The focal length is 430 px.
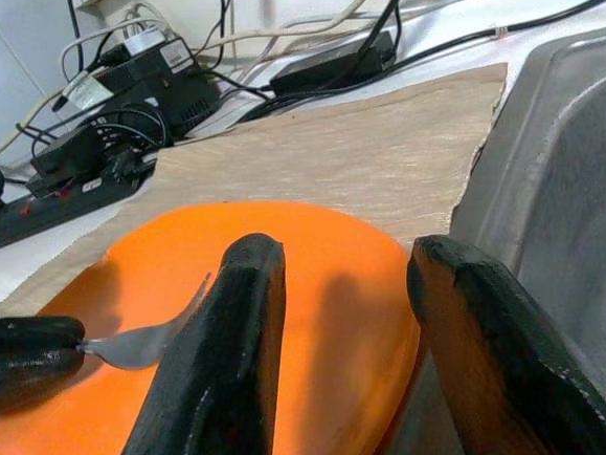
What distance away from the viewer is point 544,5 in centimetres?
34.0

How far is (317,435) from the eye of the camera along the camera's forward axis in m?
0.11

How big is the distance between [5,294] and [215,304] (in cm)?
38.2

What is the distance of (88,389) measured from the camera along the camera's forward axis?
20.1 cm

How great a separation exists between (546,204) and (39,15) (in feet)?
2.46

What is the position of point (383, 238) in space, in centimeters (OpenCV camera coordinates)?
(3.3, 0.4, 17.1)

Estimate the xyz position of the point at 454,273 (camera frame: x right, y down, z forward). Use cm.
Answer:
(2.8, 0.8, 7.8)

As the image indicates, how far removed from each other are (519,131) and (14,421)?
0.29 meters

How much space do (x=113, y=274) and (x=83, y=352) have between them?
5.9 centimetres

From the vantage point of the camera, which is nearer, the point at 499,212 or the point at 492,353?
the point at 492,353

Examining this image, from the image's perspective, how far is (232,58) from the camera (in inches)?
22.27

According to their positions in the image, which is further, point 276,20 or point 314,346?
point 276,20

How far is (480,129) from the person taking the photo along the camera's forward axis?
0.24 meters

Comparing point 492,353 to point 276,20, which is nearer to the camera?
point 492,353

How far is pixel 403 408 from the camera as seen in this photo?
0.365ft

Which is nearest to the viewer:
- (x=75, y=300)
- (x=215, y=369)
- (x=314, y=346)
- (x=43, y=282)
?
(x=215, y=369)

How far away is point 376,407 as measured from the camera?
109 mm

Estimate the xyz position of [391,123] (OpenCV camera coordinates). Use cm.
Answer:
(6.6, -7.7, 30.3)

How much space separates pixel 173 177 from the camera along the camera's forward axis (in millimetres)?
424

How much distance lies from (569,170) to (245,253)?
20.5 centimetres

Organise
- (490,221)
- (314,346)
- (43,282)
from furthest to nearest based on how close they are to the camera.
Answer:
(43,282), (490,221), (314,346)

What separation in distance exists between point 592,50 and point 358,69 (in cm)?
20.5

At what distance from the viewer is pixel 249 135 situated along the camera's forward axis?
426 millimetres
